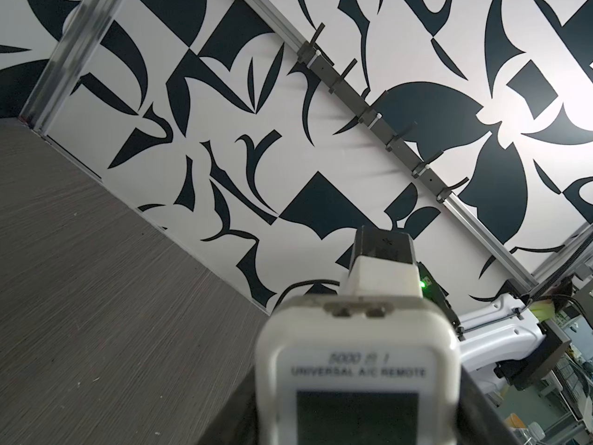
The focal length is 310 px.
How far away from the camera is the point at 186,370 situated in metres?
0.527

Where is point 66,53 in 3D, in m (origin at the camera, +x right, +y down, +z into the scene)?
(-0.413, -0.293, 0.649)

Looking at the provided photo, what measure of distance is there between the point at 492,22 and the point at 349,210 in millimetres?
442

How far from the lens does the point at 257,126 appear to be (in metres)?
0.655

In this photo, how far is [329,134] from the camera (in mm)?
634

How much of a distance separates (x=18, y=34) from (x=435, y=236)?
2.690ft

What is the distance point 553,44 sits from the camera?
0.501 m

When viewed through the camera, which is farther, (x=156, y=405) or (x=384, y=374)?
(x=156, y=405)

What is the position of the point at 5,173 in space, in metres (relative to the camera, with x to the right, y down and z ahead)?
(-0.438, -0.075, 0.574)

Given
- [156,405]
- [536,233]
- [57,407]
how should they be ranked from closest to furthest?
[57,407], [156,405], [536,233]

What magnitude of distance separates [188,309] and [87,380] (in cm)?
17.8

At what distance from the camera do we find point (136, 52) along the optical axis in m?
0.648

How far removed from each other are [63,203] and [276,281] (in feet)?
1.361

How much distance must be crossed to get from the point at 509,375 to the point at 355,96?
48.1cm

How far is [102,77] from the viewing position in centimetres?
67.5

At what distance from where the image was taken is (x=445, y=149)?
1.978ft

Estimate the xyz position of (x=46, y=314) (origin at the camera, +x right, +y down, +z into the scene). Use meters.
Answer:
(-0.306, 0.106, 0.470)

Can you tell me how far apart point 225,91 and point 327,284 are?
45.3cm

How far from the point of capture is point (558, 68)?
0.514m

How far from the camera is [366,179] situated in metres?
0.654

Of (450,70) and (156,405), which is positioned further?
(450,70)

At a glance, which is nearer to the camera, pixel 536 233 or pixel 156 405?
pixel 156 405

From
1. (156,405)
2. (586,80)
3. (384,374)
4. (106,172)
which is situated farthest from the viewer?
(106,172)
